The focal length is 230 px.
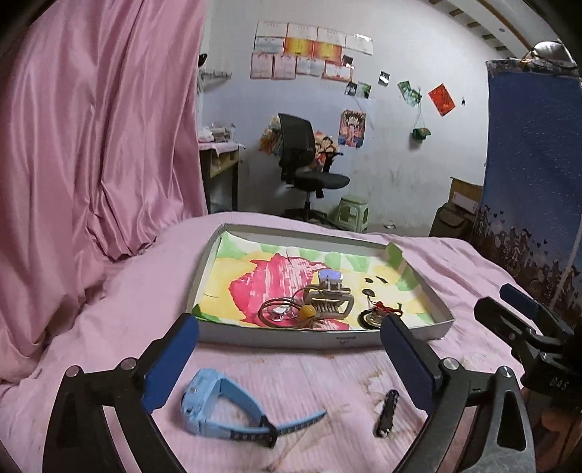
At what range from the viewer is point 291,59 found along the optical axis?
1.688 metres

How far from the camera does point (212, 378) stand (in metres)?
0.144

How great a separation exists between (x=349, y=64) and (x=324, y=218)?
5.213 feet

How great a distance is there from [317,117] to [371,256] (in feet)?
6.154

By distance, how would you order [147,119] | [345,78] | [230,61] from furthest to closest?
[345,78] > [230,61] > [147,119]

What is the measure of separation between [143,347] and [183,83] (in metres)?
1.108

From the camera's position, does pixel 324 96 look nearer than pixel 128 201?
No

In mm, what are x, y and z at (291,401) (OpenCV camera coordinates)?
(0, 139, 159)

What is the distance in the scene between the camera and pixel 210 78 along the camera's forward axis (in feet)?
5.479

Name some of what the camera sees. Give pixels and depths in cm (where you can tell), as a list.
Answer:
- red cord (380, 307)
- green stool (351, 213): 206.2 cm
- yellow bead (307, 311): 24.6 cm
- shallow white tray (323, 337): 21.5 cm
- blue panel (536, 186)
- black hair clip (386, 413): 15.5 cm

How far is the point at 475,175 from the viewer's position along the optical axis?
7.317 feet

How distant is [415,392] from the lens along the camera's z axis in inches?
2.49

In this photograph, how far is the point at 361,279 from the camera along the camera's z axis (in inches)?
14.86

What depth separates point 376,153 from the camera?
2.105m

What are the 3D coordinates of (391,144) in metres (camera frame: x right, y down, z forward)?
(1.032, -0.963, 2.076)

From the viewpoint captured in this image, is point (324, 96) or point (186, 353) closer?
point (186, 353)

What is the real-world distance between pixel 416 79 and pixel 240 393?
9.303ft

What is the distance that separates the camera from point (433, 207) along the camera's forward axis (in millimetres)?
2371
